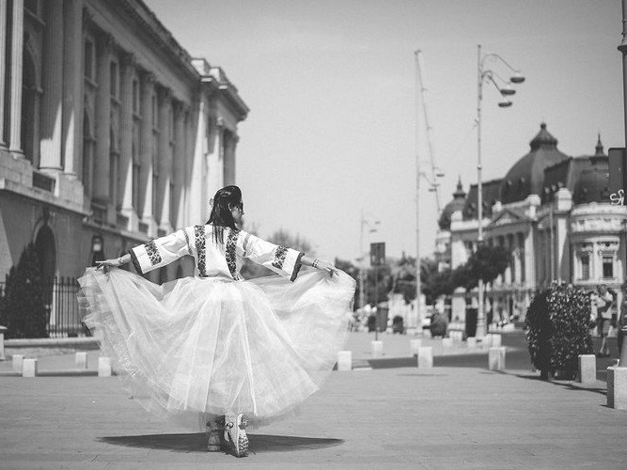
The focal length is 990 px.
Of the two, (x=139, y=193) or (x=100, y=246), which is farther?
(x=139, y=193)

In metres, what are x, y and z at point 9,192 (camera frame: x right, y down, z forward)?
(-10.06, -1.42, 32.93)

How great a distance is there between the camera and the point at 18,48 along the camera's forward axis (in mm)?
34332

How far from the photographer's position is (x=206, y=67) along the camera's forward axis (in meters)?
74.5

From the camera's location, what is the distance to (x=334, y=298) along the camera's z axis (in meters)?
9.24

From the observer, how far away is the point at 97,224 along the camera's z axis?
154 feet

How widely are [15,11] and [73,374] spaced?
16.7m

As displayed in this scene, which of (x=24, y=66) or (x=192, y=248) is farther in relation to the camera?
(x=24, y=66)

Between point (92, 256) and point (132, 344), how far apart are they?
35393 mm

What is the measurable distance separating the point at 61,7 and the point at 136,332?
3454 centimetres

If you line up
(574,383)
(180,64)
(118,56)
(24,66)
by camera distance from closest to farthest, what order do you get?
(574,383) → (24,66) → (118,56) → (180,64)

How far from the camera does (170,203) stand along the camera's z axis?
67647 mm

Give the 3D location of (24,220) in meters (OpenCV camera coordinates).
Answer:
(-10.06, -0.51, 34.64)

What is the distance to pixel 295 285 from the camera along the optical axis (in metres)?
9.36

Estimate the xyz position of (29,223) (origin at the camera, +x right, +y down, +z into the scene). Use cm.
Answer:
(-1002, -41, 3508)

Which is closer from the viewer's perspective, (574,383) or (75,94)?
(574,383)

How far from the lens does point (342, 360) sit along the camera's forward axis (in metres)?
24.3

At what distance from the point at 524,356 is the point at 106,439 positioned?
924 inches

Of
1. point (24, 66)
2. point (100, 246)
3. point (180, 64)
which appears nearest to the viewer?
point (100, 246)

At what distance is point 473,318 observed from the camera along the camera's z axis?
44875 mm

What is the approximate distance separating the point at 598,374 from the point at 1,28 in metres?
22.6

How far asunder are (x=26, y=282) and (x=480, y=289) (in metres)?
24.2

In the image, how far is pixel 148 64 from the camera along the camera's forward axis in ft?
193
